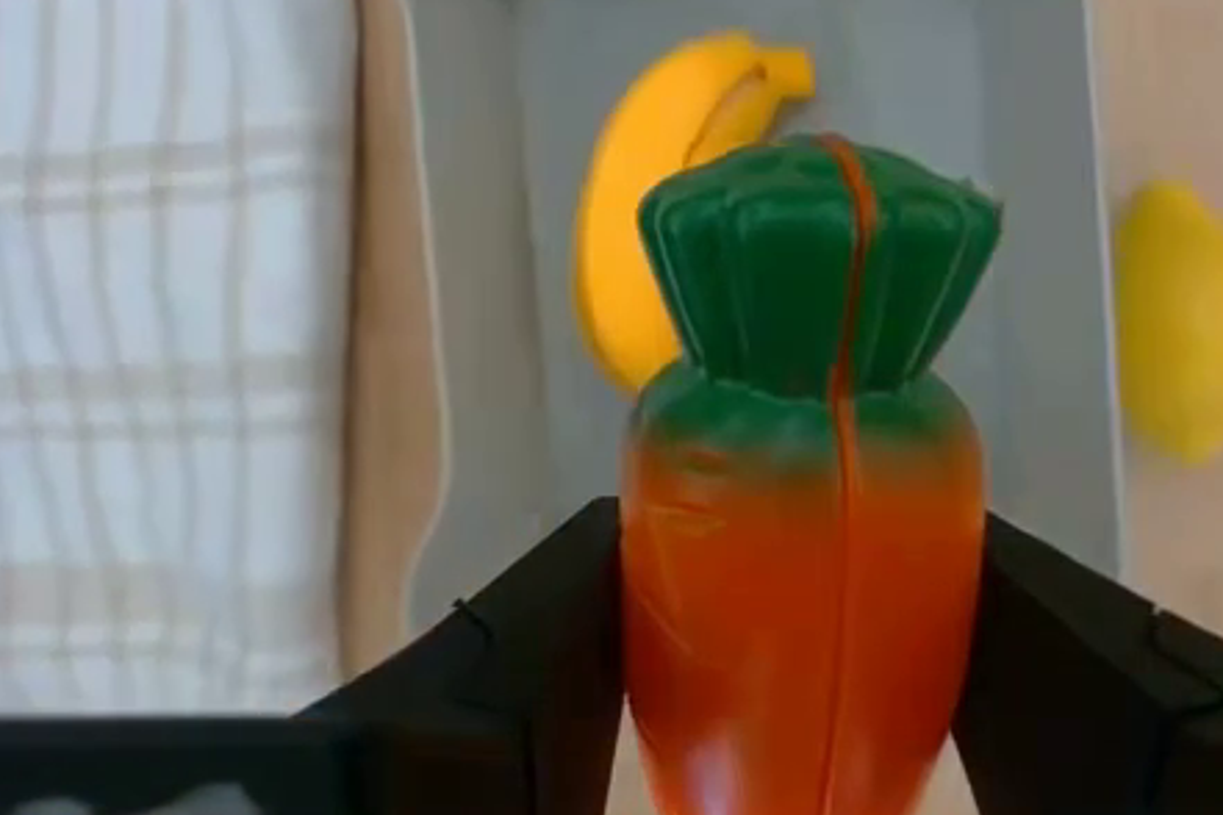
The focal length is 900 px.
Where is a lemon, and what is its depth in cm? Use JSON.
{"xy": [1202, 317], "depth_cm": 18.6}
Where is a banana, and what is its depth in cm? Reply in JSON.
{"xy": [697, 109], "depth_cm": 21.1}
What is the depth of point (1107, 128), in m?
0.222
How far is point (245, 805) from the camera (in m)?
0.034
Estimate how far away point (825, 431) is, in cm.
7.6
